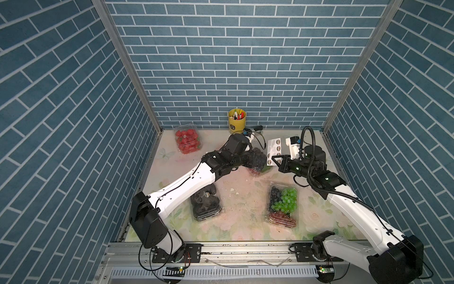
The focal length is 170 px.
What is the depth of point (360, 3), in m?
0.726
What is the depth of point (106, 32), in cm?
76.7
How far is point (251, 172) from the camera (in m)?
1.005
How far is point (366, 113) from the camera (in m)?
0.891
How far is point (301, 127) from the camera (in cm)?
127.5
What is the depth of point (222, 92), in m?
1.050
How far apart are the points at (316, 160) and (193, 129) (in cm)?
79.2
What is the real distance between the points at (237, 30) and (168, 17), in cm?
30.8
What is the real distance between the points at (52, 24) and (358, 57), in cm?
124.9
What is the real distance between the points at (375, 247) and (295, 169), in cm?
30.6
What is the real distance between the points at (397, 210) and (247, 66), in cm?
93.6
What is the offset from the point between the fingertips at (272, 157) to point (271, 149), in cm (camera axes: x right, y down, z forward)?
-0.4, -3.4, 0.8
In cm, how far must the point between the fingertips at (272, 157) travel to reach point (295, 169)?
13.5
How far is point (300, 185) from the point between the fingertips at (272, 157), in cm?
17.3
